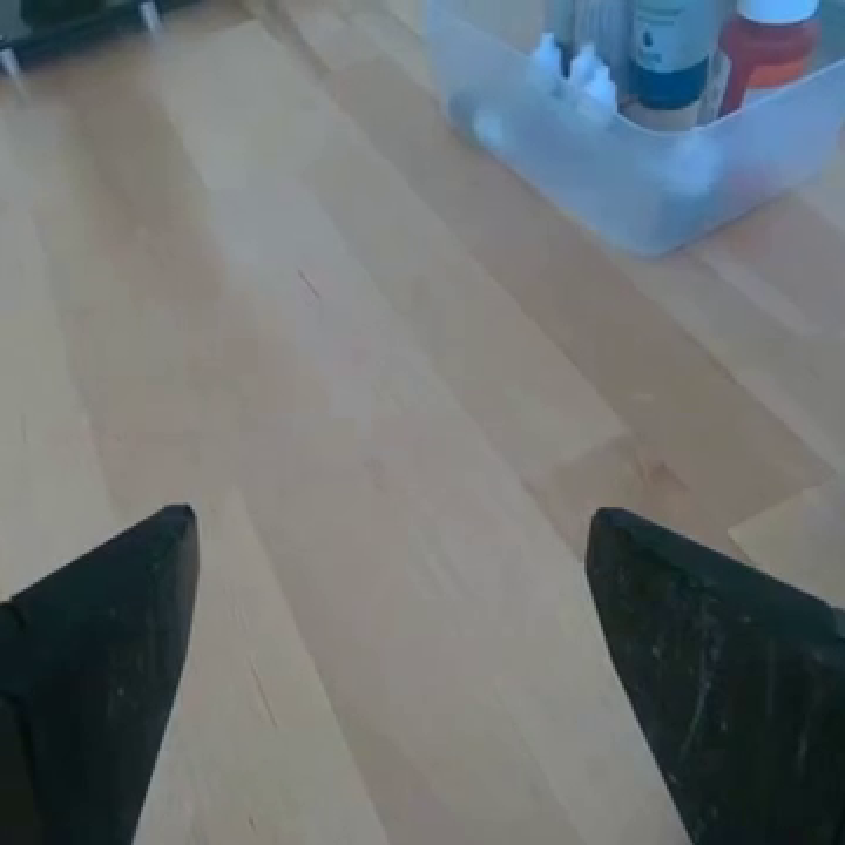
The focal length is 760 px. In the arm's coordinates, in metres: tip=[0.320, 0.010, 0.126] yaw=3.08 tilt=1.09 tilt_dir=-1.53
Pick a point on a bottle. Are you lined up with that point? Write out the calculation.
Bottle: pixel (768, 38)
Where the gripper would land if lowered straight down: (456, 803)
Gap right in the image ≈ 0.153 m
Gap up in the image ≈ 0.250 m
Image right, in the arm's axes = (cos(yaw), sin(yaw)) = (cos(3.08), sin(3.08)) = (-0.998, 0.062)
Image up, in the arm's axes = (-sin(yaw), cos(yaw)) = (-0.062, -0.998)
Move = gap right × image right + gap up × image up = 0.153 × (-0.998, 0.062) + 0.250 × (-0.062, -0.998) = (-0.168, -0.240) m
Goal = tip + move = (0.320, 0.010) + (-0.168, -0.240) = (0.152, -0.230) m
Length of the move = √((-0.168)² + (-0.240)²) = 0.293 m
Lined up (within 0.02 m)? 0.293 ≥ 0.02, so no
